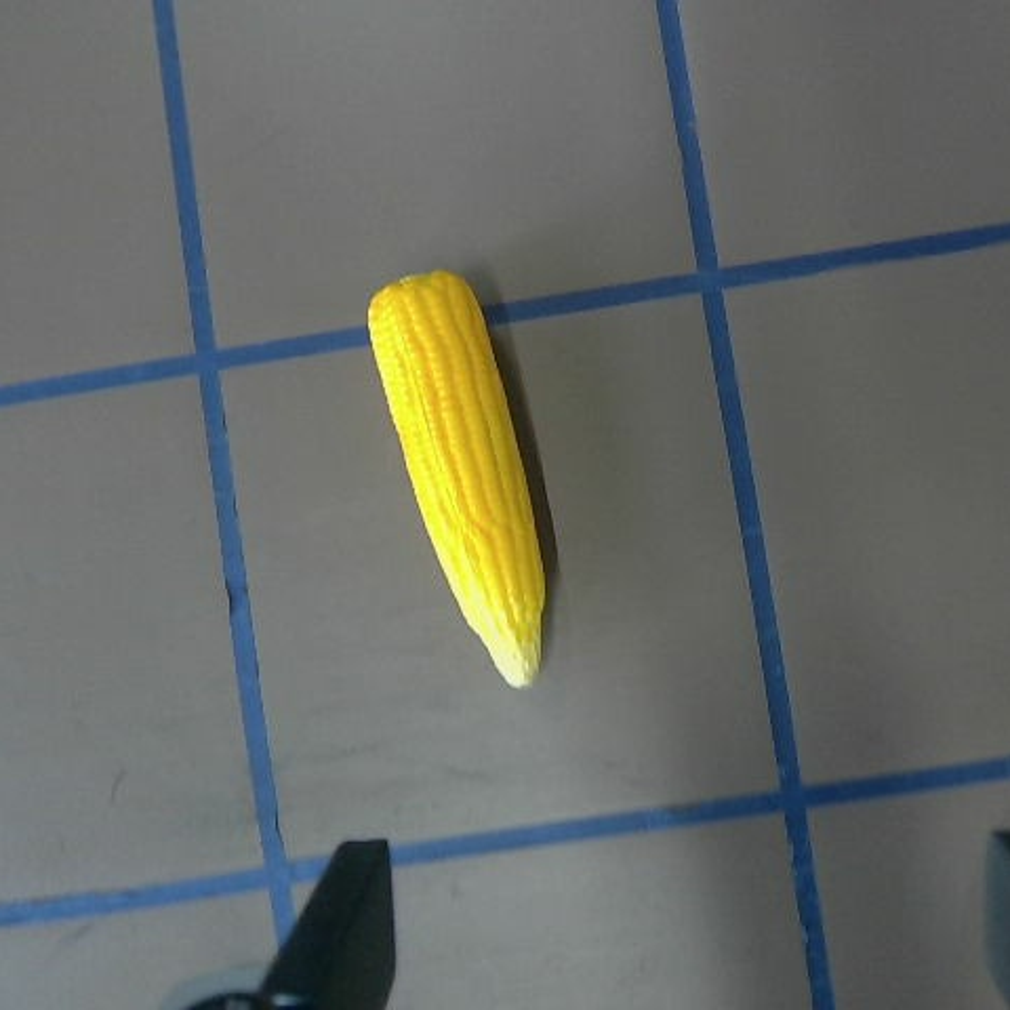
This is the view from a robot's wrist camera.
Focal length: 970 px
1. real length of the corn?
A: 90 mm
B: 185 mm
B
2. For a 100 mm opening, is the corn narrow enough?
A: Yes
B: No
A
